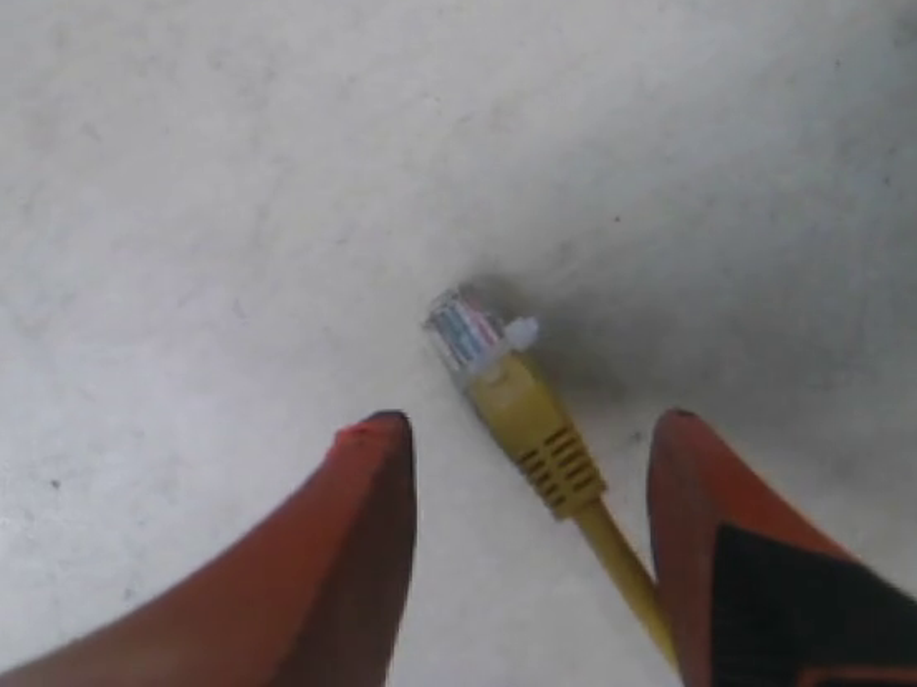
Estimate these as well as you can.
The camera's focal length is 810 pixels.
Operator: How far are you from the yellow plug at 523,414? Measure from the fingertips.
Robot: approx. 0.9 cm
